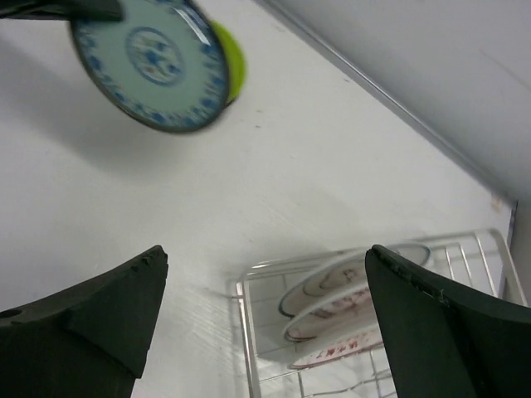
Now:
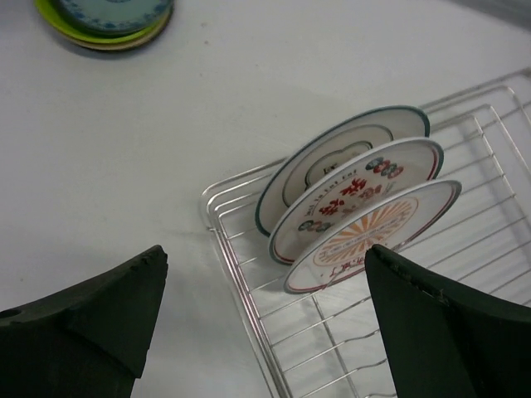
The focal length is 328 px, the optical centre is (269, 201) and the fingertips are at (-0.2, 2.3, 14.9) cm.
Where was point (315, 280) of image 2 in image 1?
[308, 360]
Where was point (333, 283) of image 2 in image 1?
[317, 364]
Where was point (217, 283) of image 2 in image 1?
[230, 343]
